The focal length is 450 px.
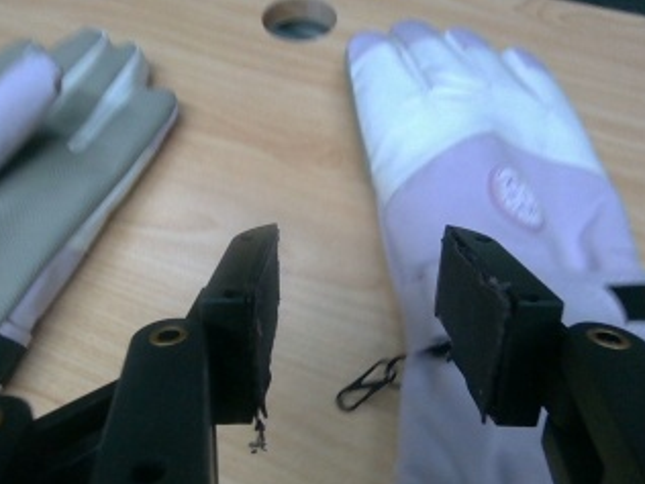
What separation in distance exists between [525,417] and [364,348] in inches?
4.37

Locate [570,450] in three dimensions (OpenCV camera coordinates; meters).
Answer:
(0.037, 0.031, 0.067)

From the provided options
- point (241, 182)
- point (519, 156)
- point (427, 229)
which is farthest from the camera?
point (241, 182)

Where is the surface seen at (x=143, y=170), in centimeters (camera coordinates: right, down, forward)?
(-9.3, -3.7, 23.0)

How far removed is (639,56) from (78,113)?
0.33 metres

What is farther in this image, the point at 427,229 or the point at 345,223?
the point at 345,223

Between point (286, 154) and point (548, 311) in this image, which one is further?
point (286, 154)

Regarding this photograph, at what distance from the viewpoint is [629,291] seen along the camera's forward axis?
16.4 cm

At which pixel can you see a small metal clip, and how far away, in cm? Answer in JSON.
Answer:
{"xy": [370, 382], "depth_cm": 17.7}

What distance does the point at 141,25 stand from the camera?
11.52 inches

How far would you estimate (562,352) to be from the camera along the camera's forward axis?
2.74 inches

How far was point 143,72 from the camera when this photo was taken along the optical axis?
0.809ft

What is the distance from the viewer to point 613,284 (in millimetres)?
166

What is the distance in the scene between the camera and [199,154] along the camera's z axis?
236mm

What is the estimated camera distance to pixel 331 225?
0.21 metres

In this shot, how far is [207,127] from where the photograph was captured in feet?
0.81

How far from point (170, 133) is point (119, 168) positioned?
4.5cm

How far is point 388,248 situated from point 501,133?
0.07 metres
